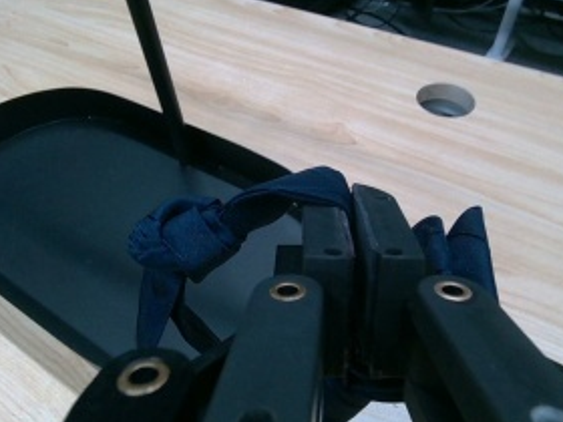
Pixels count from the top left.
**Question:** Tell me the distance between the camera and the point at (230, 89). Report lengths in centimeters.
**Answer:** 39.3

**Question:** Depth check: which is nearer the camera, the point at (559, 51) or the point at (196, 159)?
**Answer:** point at (196, 159)

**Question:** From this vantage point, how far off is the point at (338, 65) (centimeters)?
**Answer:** 40.9

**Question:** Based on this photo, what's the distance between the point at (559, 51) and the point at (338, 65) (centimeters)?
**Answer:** 157.2

